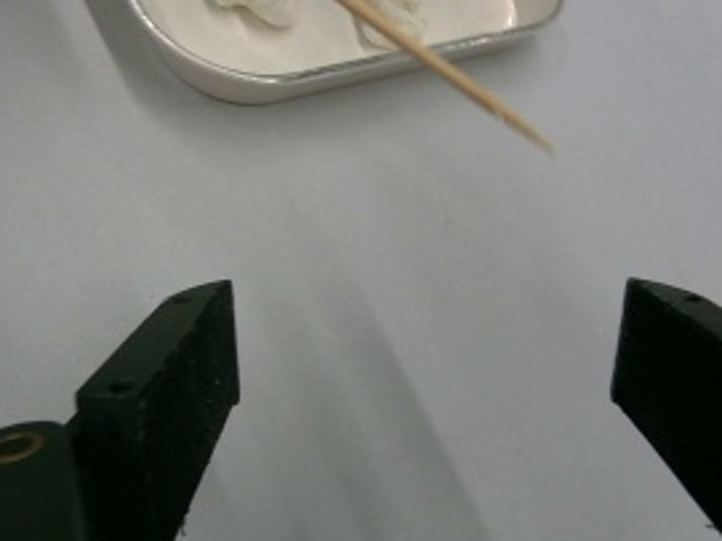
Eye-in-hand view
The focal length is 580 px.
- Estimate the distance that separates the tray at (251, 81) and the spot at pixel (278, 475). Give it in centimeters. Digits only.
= 9.3
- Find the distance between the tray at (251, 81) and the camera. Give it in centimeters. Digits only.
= 14.3
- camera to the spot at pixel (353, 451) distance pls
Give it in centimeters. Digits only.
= 13.3
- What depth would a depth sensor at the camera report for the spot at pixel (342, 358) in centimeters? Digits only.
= 14.1
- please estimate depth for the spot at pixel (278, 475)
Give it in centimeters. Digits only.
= 12.5
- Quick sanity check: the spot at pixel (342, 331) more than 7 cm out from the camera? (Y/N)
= Y
